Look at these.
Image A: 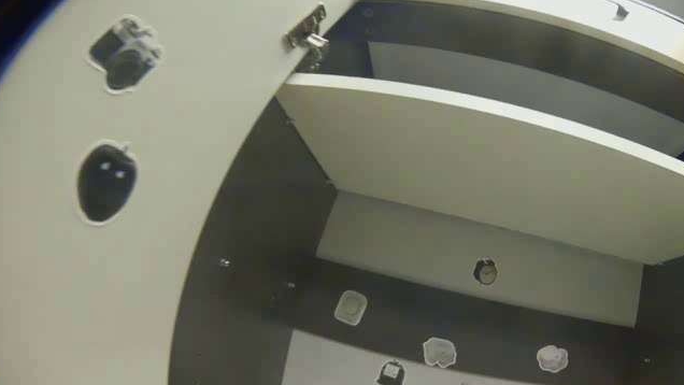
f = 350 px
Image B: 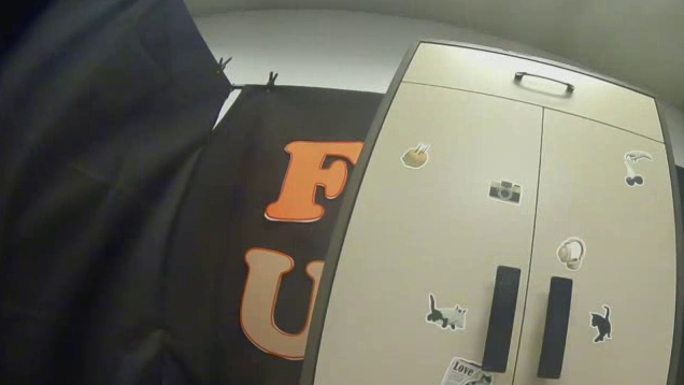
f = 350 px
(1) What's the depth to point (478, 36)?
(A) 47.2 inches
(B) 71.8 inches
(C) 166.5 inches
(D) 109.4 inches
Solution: B
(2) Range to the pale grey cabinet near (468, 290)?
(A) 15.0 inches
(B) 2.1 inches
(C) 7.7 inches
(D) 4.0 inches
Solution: A
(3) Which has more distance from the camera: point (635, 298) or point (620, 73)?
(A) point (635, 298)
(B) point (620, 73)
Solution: B
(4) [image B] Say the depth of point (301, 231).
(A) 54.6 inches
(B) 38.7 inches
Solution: B
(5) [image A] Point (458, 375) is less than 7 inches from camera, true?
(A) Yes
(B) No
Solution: B
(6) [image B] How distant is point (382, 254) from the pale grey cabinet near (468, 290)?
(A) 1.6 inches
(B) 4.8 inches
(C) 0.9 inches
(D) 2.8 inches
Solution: B
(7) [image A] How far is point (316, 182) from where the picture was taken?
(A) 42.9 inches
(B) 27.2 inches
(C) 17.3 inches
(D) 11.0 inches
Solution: C
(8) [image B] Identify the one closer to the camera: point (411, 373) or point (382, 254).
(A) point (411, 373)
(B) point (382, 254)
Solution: A
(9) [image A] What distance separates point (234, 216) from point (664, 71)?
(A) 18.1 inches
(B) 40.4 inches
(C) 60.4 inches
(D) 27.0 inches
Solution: A
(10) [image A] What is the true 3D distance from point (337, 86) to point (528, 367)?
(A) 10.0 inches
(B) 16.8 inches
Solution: B
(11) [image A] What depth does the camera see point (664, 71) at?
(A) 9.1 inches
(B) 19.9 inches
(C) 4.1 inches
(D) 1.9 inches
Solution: A
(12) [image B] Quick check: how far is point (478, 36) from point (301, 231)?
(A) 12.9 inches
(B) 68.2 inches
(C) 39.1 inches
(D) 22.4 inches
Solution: B
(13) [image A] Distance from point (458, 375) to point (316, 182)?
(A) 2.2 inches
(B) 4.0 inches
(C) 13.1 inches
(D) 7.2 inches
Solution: C
